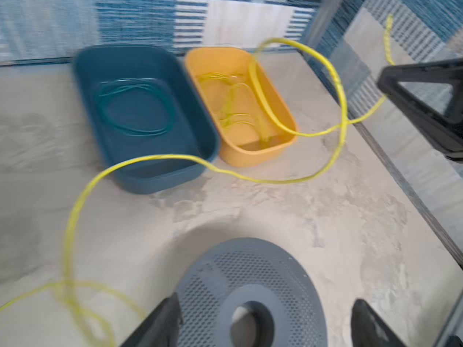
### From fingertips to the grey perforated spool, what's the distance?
22.8 centimeters

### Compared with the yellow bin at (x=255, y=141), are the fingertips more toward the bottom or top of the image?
bottom

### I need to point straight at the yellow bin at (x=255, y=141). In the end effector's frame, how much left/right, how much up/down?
left: 1.4 centimeters, down: 8.6 centimeters

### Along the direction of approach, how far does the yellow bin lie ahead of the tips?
42.3 centimeters

